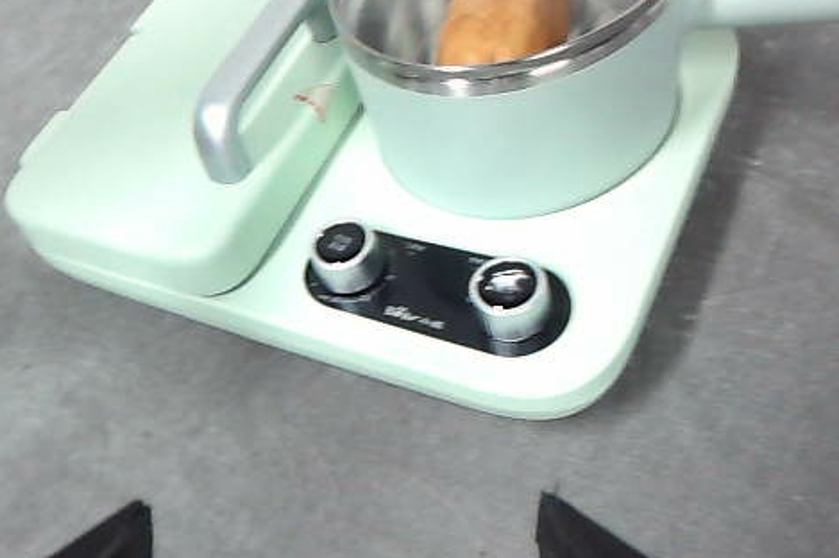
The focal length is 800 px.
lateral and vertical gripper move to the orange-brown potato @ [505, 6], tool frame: 71 mm to the right, 77 mm up.
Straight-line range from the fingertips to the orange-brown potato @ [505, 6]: 293 mm.
